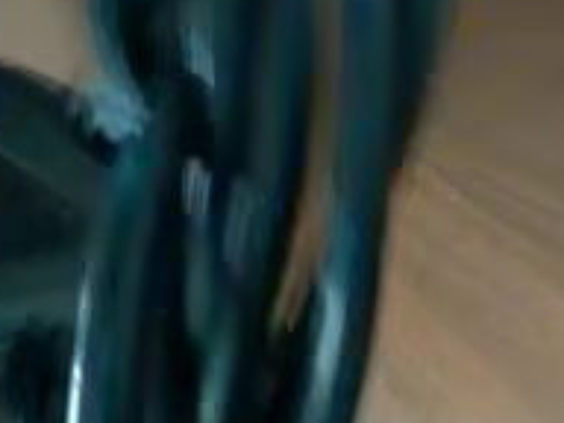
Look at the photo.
1. Please compare pixel [66, 192] and pixel [421, 386] and say which is nearer to the camera.
pixel [66, 192]
2. What is the depth value of pixel [480, 221]?
470 millimeters
3. Pixel [424, 127] is how far from pixel [421, 386]?
179 millimeters
4. From this vantage point, how far off is pixel [474, 257]?
461 millimeters
5. hey which is further back, pixel [530, 406] or pixel [536, 121]
pixel [536, 121]
6. Compute the depth of pixel [424, 127] in camera coordinates.
569 millimeters
7. Estimate, in the real 3D scene, the distance from pixel [474, 257] to pixel [530, 406].
103 millimeters
8. How far apart are pixel [66, 192] and pixel [536, 121] in real space, point to point?
343 millimeters
